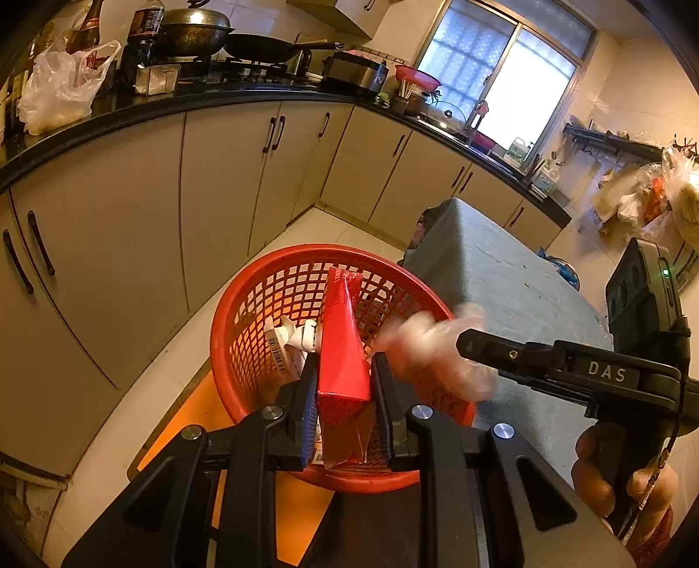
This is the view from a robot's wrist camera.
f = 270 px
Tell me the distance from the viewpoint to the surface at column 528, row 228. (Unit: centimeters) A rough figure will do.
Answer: 131
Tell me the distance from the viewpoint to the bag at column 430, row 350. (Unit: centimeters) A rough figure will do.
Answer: 18
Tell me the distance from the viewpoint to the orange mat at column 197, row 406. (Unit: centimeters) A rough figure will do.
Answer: 26
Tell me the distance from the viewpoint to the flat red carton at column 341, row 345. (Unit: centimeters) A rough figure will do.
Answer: 11
